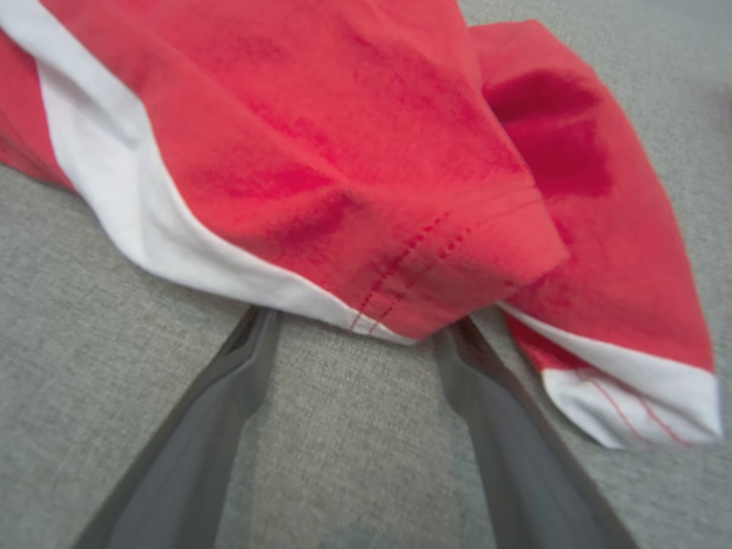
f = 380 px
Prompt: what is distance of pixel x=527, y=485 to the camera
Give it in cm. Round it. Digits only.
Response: 6

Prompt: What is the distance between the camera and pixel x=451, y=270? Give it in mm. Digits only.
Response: 75

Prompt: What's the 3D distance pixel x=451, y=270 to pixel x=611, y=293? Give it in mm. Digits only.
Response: 38

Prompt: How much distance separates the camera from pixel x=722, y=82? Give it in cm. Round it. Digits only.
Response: 19

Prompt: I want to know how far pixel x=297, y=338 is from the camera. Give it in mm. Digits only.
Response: 100

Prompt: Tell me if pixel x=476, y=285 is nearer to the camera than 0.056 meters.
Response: No.

